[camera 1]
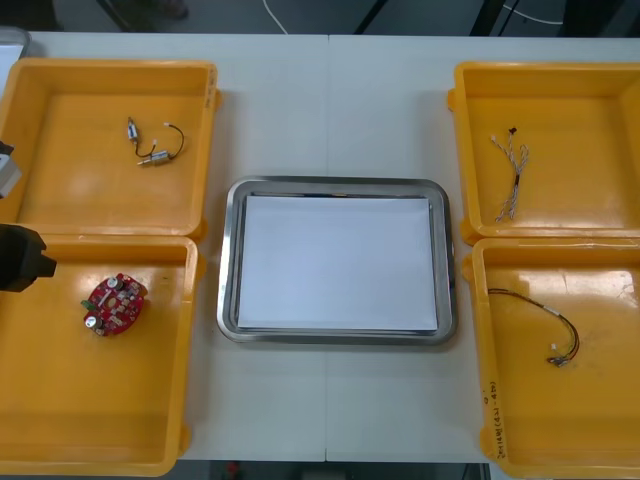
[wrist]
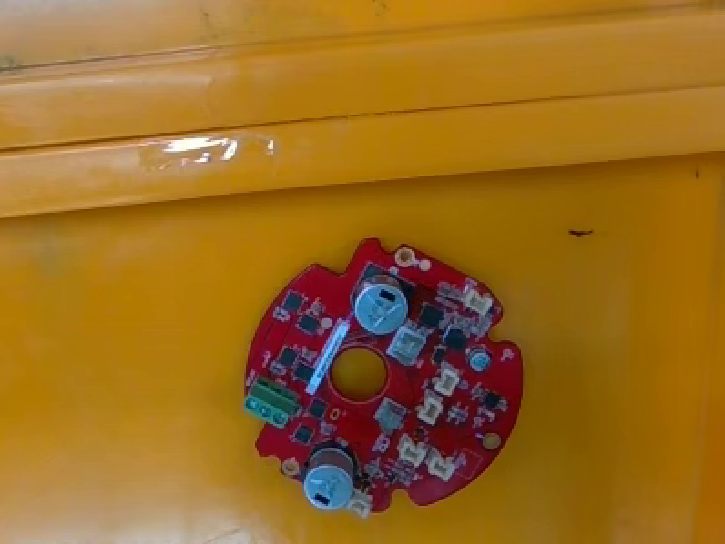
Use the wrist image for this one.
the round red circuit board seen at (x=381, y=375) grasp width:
9 centimeters
